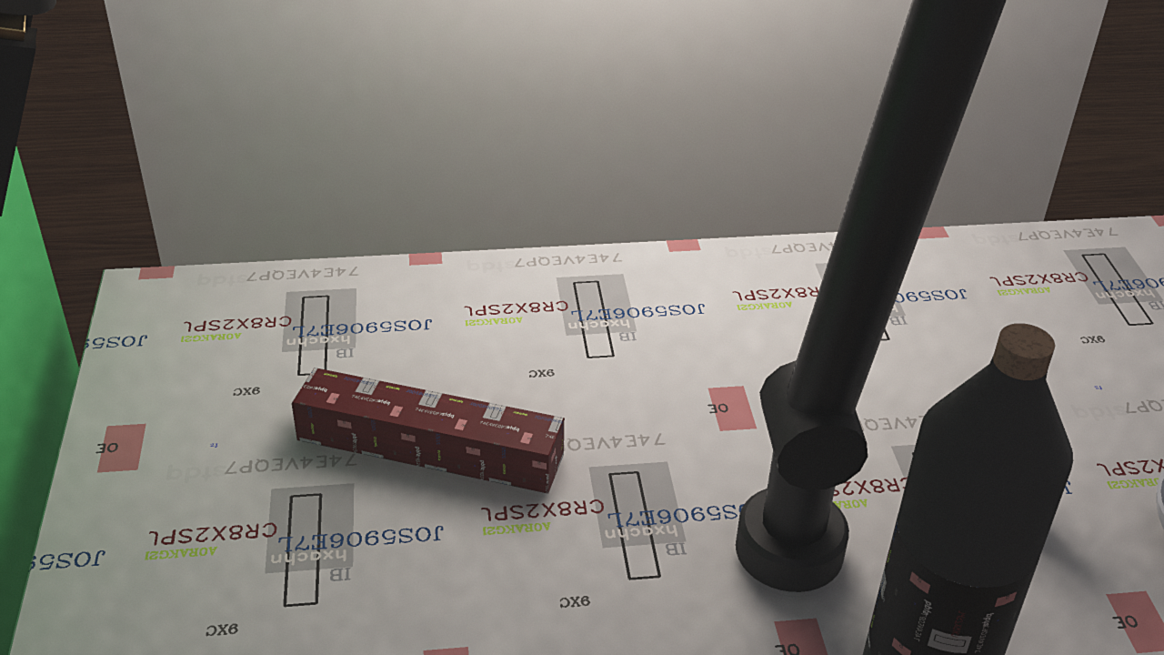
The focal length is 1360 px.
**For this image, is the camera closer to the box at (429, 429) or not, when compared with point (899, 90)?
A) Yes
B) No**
B) No

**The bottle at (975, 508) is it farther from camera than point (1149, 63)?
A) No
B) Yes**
A) No

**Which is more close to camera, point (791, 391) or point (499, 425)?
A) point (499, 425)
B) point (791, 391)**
B) point (791, 391)

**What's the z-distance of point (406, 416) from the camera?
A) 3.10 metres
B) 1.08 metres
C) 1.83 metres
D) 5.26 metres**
B) 1.08 metres

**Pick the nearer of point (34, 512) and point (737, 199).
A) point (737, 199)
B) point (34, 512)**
B) point (34, 512)

